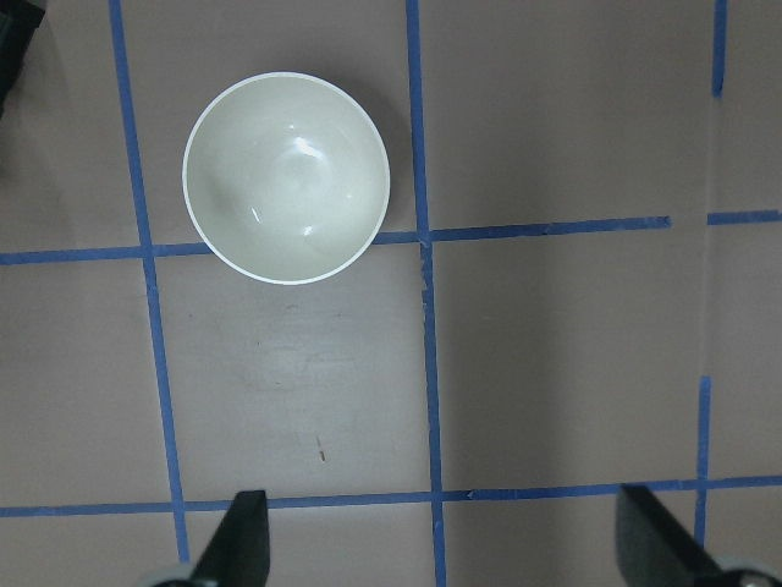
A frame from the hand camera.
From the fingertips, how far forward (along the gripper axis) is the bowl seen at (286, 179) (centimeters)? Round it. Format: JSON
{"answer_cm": 33}
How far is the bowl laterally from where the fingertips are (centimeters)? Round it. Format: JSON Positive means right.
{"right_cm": -11}
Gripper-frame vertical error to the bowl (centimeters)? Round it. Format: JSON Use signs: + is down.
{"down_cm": -12}
